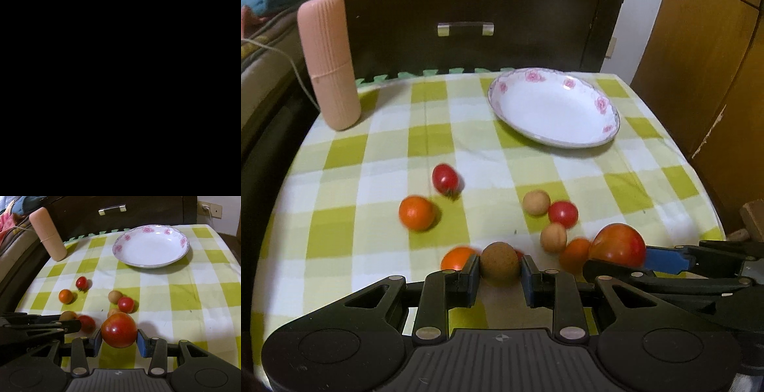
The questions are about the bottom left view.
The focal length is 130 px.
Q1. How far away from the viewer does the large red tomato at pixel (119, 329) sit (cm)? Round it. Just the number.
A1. 12

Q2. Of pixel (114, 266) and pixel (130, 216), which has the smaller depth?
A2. pixel (114, 266)

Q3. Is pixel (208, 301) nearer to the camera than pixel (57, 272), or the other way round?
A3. pixel (208, 301)

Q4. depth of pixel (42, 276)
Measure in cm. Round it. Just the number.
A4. 38

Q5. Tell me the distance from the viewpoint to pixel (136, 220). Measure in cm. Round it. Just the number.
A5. 40

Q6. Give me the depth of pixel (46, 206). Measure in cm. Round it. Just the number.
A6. 38

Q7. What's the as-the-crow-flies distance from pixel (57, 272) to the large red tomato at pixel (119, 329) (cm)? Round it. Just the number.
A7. 32

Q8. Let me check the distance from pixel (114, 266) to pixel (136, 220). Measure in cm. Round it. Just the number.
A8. 21

